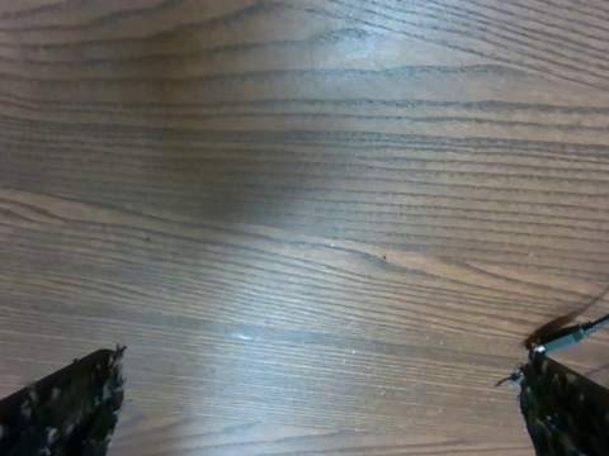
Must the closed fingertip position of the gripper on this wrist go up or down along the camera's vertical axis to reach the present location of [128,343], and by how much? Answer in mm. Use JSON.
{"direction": "down", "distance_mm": 44}

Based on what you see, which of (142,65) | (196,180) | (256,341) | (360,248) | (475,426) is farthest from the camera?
(475,426)

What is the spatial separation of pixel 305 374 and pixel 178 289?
0.363ft

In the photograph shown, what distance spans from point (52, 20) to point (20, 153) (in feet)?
0.23

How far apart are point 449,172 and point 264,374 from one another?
0.19 meters

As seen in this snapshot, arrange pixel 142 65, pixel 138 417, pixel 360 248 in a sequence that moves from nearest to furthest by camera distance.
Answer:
pixel 142 65 < pixel 360 248 < pixel 138 417

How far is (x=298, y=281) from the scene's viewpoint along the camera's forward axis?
0.27 metres

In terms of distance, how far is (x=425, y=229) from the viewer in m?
0.26

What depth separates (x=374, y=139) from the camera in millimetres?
233

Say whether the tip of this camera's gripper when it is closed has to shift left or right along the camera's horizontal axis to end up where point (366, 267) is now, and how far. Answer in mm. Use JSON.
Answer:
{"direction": "right", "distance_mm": 36}

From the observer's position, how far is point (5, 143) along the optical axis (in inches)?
8.85

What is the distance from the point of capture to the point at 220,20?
0.675ft

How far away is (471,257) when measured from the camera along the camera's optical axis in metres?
0.27

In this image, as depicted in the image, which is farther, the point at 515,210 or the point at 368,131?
the point at 515,210

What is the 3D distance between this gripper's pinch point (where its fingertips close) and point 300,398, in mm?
235

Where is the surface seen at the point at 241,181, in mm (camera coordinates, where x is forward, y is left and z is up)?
(239, 36, 27)

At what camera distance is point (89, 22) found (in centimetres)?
20.4

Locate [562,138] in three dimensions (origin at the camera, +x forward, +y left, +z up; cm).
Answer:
(23.8, -15.5, 5.4)

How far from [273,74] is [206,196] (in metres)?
0.08

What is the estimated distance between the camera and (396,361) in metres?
0.30

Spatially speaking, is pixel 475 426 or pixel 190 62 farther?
pixel 475 426

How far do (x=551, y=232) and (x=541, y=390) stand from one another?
21.4 centimetres

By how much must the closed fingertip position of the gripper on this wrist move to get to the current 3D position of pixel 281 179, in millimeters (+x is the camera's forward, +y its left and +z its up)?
(145, 17, 62)

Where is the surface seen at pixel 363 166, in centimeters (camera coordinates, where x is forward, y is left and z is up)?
(23.9, -3.5, 3.6)

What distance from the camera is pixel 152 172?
9.24 inches

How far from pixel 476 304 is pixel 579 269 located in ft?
0.25

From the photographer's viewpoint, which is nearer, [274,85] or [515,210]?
[274,85]
